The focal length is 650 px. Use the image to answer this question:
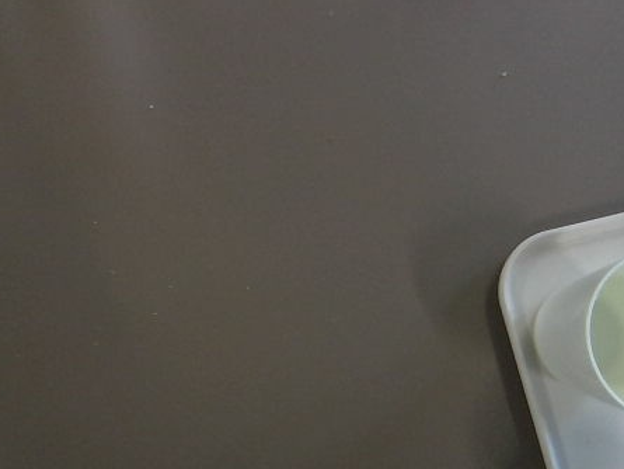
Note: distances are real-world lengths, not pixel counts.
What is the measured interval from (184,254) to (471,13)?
0.219 m

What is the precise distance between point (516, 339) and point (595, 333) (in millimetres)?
47

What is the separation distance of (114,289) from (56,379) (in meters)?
0.055

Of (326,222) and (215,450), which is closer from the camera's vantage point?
(215,450)

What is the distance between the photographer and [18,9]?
1.218 ft

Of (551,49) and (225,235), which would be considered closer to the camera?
(225,235)

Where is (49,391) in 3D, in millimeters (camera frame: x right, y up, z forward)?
(-138, -82, 340)

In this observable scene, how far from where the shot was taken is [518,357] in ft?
1.155

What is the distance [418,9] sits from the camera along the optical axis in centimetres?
38.8

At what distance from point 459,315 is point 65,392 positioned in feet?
0.709

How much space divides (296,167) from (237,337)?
0.100 metres

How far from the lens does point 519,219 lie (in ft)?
1.223

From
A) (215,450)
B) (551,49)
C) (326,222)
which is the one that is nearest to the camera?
(215,450)

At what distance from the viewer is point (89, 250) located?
13.89 inches

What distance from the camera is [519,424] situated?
0.354 m

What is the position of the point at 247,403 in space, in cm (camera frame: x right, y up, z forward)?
(-3.4, -9.0, 34.6)

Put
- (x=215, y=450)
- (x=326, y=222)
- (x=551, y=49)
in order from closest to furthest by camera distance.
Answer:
(x=215, y=450), (x=326, y=222), (x=551, y=49)

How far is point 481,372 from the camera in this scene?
14.07 inches

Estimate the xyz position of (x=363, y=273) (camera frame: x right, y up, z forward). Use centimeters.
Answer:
(2.9, -2.1, 36.2)

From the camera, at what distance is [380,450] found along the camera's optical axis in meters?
0.347

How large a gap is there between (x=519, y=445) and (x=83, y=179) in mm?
280

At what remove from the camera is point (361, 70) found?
1.247 ft

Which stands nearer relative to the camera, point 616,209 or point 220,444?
point 220,444
